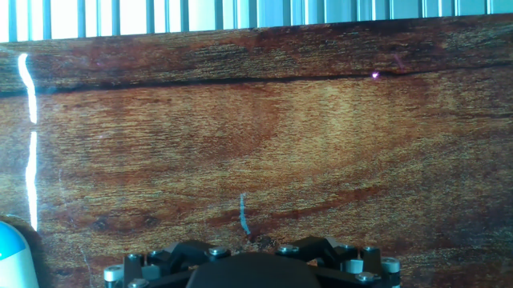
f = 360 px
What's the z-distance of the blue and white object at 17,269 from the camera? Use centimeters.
39.3 cm.
